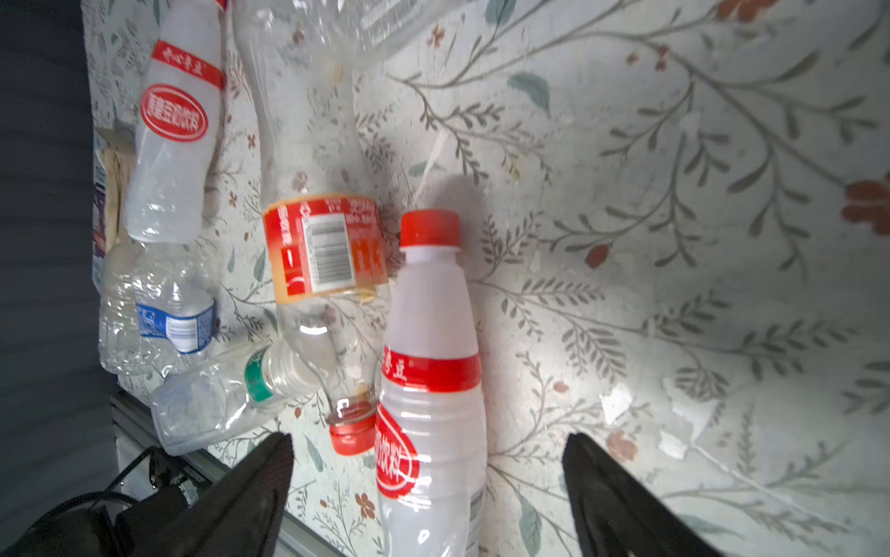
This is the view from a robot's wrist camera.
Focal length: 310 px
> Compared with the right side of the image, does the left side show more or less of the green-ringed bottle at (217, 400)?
More.
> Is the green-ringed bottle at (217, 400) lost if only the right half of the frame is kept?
Yes.
